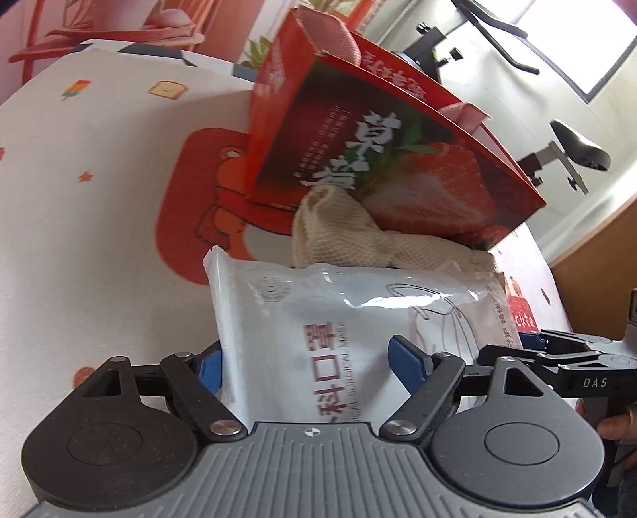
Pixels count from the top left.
Query: Say the depth of the mask pack near <339, 319>.
A) 15.2 cm
B) 24.9 cm
C) 9.3 cm
Result: A)
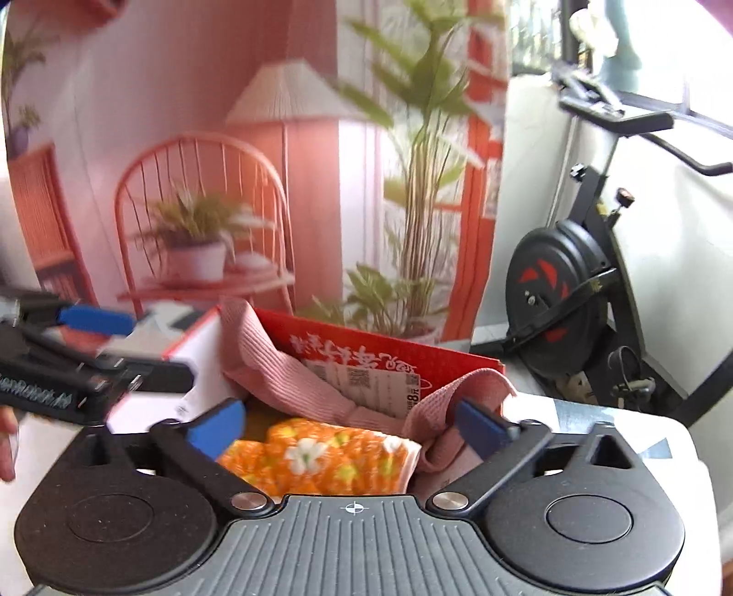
Query: Say the depth of the pink cloth near <293, 375>.
A) 18.1 cm
B) 34.8 cm
Result: B)
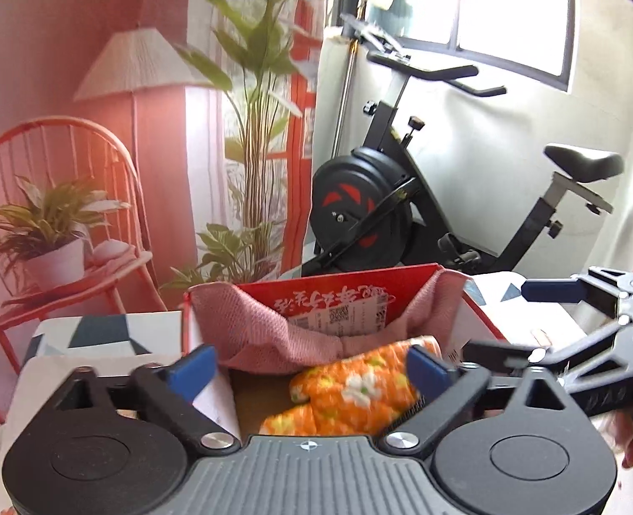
Query: Say the depth of the exercise bike near <378, 208>.
A) 50.8 cm
B) 105.0 cm
C) 217.1 cm
Result: B)
